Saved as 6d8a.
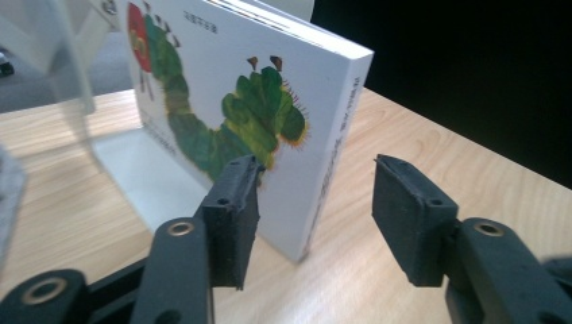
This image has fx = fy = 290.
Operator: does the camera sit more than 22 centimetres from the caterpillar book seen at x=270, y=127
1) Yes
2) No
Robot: 2
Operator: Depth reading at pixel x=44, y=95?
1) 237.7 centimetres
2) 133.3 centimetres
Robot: 2
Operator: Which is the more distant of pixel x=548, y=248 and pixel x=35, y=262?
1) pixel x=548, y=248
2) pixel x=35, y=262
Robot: 1
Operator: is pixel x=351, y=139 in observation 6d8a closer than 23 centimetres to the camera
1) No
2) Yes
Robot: 1
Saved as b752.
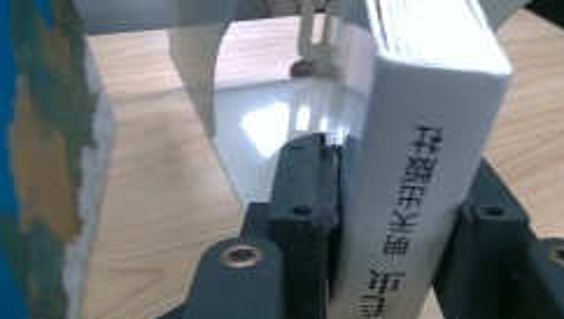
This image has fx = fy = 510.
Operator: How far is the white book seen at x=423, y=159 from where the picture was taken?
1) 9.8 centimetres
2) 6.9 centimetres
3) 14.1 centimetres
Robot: 2
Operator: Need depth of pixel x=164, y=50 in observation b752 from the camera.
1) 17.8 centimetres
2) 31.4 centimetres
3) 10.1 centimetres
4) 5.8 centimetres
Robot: 2
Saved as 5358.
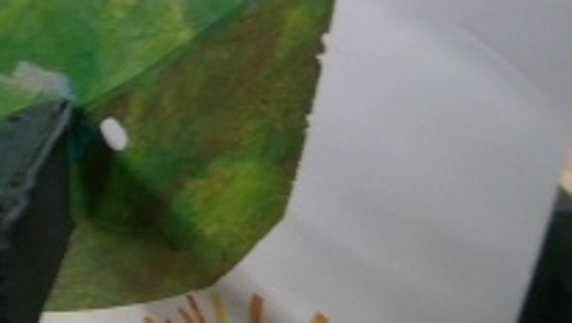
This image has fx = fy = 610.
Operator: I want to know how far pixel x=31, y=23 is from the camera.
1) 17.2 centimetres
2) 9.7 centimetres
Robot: 2
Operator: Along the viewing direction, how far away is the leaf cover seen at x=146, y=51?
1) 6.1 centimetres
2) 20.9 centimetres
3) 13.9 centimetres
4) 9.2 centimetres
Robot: 4
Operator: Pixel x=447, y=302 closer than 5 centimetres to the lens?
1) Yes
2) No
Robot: 2
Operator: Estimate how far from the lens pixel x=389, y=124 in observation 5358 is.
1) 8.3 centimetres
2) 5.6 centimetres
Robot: 1
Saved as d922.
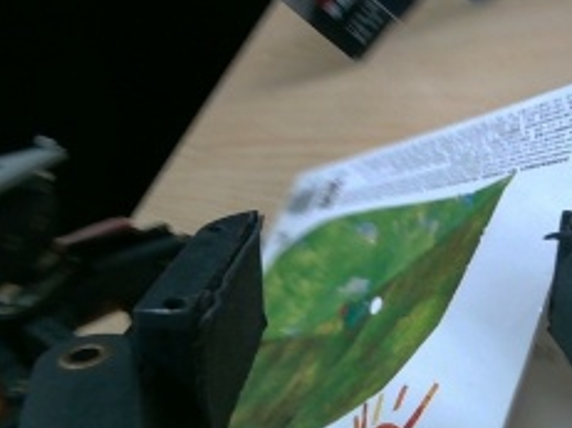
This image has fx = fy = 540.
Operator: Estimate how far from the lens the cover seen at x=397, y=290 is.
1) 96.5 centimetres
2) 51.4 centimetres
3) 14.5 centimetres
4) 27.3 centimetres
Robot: 3
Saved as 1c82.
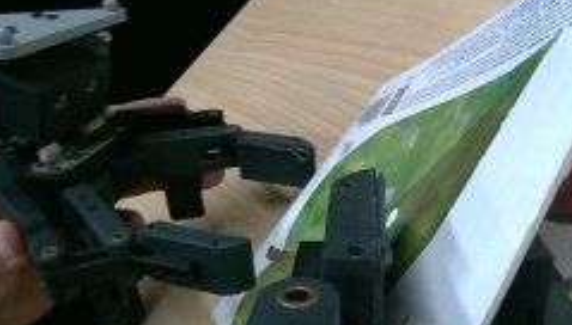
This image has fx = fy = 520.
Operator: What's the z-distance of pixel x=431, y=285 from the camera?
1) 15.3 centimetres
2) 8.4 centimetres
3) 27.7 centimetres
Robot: 2
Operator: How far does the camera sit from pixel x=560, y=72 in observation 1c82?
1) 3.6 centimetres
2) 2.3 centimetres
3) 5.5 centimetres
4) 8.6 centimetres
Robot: 4
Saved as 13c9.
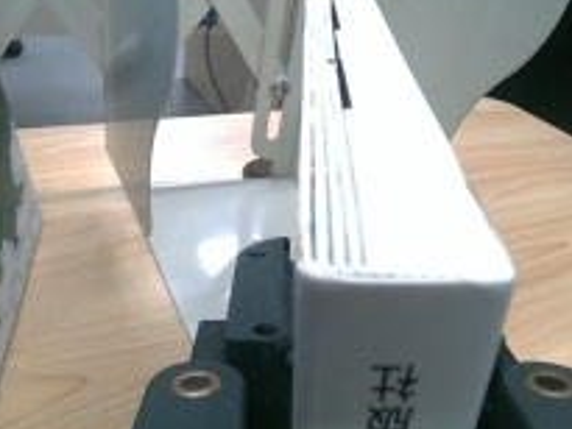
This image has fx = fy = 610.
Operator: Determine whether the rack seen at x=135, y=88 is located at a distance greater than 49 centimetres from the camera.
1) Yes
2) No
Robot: 2
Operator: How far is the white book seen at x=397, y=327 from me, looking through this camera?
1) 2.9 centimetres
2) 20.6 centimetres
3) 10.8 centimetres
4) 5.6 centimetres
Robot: 4
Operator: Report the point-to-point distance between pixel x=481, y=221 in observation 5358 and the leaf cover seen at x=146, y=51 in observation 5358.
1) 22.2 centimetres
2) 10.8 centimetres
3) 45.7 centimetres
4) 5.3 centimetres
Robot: 4
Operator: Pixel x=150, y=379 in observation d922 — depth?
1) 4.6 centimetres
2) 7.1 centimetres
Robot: 2
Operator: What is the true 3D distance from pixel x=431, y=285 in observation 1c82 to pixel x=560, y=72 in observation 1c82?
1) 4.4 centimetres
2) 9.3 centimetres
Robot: 1
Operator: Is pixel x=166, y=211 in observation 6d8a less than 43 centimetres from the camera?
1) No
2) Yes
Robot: 2
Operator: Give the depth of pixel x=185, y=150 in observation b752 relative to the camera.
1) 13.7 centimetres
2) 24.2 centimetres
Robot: 2
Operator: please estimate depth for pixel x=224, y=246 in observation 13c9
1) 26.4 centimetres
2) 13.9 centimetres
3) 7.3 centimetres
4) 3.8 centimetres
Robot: 1
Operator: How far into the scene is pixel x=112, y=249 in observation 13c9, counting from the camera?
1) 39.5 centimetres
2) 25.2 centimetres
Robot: 2
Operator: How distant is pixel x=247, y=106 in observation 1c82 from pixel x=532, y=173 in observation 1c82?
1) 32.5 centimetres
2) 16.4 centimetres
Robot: 1
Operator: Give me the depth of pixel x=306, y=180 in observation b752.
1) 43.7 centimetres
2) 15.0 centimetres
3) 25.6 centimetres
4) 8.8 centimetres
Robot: 4
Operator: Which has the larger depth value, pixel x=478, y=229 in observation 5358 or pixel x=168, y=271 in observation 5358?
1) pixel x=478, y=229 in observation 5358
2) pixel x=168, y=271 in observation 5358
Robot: 2
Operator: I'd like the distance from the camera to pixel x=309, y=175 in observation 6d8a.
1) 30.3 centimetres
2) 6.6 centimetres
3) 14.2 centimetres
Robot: 3
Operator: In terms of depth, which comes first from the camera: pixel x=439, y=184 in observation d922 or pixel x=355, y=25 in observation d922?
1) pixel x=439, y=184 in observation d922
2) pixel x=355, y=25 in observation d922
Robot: 1
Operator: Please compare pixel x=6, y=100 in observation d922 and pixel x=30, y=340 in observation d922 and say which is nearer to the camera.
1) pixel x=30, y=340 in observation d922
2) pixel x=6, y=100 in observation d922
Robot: 1
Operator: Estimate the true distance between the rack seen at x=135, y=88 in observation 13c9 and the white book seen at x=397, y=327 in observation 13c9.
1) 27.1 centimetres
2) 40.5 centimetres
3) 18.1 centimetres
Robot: 3
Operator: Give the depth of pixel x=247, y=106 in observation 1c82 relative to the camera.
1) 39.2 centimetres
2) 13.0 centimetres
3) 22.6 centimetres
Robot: 1
